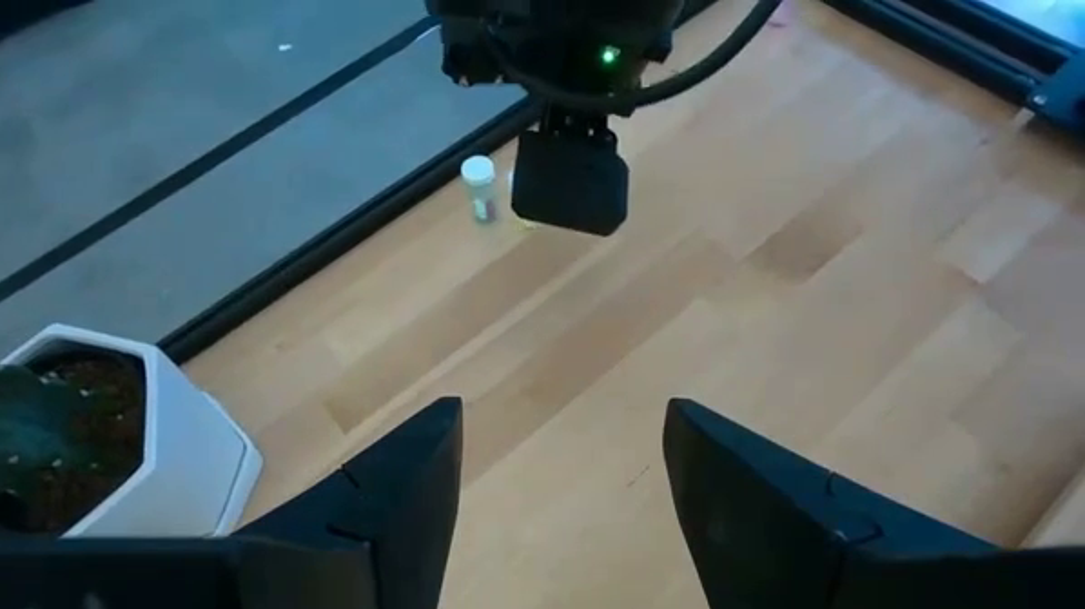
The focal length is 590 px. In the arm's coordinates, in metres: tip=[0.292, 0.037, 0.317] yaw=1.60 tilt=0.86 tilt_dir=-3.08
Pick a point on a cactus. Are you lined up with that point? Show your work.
Cactus: at (0, 425)
Going straight down, the gripper lands at: (544, 595)
Offset right in the picture ~ -0.269 m
Offset up in the picture ~ 0.063 m
Picture right, in the arm's axes = (cos(yaw), sin(yaw)) = (cos(1.60), sin(1.60)) = (-0.029, 1.000)
Picture up, in the arm's axes = (-sin(yaw), cos(yaw)) = (-1.000, -0.029)
Move = offset right * picture right + offset up * picture up = -0.269 * (-0.029, 1.000) + 0.063 * (-1.000, -0.029) = (-0.055, -0.271) m
Goal = tip + move = (0.292, 0.037) + (-0.055, -0.271) = (0.237, -0.234) m
Distance to move = sqrt((-0.055)**2 + (-0.271)**2) = 0.277 m
Lined up (within 0.02 m)? 0.277 >= 0.02, so no
